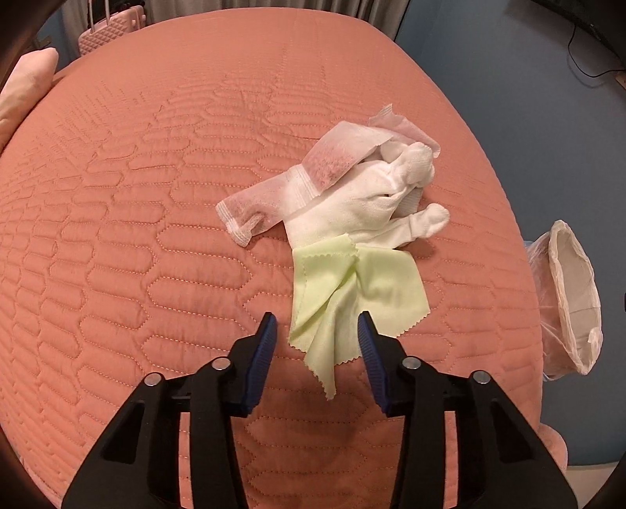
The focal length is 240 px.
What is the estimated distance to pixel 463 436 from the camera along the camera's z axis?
5.0 cm

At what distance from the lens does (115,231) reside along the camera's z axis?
0.129 meters

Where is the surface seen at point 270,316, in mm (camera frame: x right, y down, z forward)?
(-22, 28, 110)

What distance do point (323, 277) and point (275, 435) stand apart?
91 mm

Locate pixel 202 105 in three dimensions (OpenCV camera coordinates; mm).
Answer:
(-118, -156, 193)

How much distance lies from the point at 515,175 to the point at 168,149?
3.082 feet

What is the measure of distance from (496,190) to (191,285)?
319mm

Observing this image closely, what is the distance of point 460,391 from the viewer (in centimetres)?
6.5

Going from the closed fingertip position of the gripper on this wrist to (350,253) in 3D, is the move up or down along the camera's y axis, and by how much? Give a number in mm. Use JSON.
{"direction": "up", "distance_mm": 36}

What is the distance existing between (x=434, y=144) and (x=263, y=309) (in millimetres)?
148

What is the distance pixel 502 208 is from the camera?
0.693 feet

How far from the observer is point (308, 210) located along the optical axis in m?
0.133

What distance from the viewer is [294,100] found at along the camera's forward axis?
21.3 centimetres

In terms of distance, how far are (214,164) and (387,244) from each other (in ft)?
0.450

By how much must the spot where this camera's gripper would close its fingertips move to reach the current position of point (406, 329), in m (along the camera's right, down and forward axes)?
(0.055, 0.009, 0.004)

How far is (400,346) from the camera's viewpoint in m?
0.089

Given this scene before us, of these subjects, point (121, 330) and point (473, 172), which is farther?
point (473, 172)

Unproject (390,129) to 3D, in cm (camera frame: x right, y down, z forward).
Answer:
(4.8, -8.2, 13.5)

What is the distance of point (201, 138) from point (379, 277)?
0.180 metres

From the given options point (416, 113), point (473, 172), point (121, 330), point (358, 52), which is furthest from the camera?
point (358, 52)

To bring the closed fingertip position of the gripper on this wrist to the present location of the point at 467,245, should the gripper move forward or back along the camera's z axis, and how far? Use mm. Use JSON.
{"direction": "forward", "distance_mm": 42}

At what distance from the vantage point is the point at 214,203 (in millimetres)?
149

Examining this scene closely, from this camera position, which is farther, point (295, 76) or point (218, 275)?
point (295, 76)

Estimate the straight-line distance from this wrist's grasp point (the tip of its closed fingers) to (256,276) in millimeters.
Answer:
41

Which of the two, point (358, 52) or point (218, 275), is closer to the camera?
point (218, 275)

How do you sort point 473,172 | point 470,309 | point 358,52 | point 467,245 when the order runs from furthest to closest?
point 358,52
point 473,172
point 467,245
point 470,309

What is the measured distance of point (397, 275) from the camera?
0.454 ft
